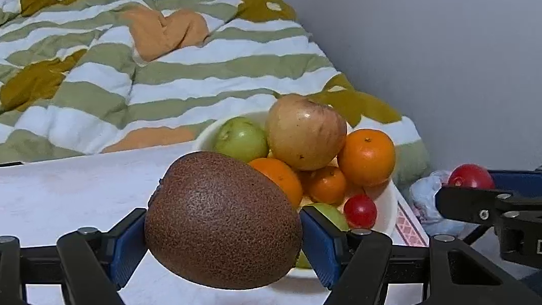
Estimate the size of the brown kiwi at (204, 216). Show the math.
Real size ≈ 5.9 cm
Edges: (153, 194), (296, 256)
Size in the image = √((296 − 153)² + (256 − 194)²) = 156 px
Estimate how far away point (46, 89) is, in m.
0.677
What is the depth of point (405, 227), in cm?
34.3
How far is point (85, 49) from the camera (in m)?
0.823
